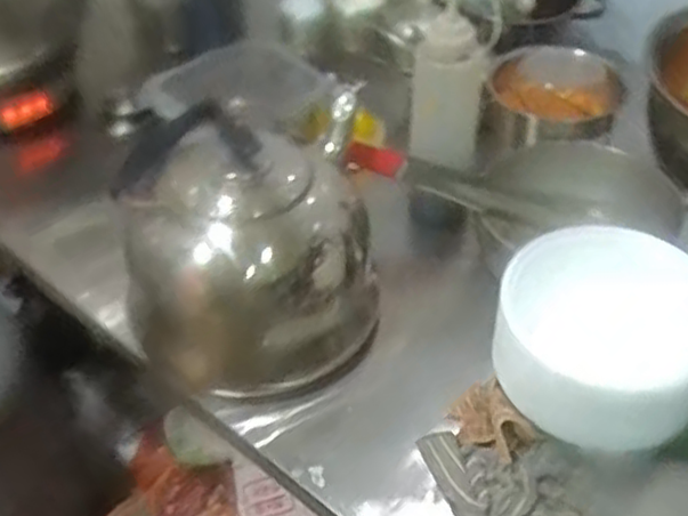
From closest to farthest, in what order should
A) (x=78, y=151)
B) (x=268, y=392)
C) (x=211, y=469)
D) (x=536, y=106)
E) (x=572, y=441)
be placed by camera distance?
(x=572, y=441) < (x=268, y=392) < (x=536, y=106) < (x=78, y=151) < (x=211, y=469)

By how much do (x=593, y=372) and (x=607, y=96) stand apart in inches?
15.21

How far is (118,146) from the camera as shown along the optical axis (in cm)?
105.2

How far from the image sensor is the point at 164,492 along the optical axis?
1318 mm

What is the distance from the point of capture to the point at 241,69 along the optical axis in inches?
36.99

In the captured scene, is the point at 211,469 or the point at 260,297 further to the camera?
the point at 211,469

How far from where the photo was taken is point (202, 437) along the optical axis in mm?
1327

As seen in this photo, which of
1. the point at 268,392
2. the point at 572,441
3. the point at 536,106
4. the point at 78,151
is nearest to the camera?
the point at 572,441

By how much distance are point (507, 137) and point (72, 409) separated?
95.3cm

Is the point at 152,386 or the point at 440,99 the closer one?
the point at 440,99

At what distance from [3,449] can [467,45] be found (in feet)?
3.233

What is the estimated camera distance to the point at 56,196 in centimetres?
111.5

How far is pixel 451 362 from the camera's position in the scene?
910 millimetres

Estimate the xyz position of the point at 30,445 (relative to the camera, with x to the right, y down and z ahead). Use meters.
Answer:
(-0.515, 0.308, 1.322)

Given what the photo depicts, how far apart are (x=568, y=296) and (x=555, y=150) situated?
254 mm

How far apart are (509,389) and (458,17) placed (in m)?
0.342

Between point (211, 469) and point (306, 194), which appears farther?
point (211, 469)

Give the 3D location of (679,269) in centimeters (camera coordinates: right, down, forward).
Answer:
(28.0, 1.0, 66.5)

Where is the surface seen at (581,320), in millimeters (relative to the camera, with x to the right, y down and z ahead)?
(201, 53, 677)

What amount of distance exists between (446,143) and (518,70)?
154 mm

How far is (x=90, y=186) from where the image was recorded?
3.534 feet

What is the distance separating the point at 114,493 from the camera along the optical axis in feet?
4.701

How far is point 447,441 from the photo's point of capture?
0.659 meters
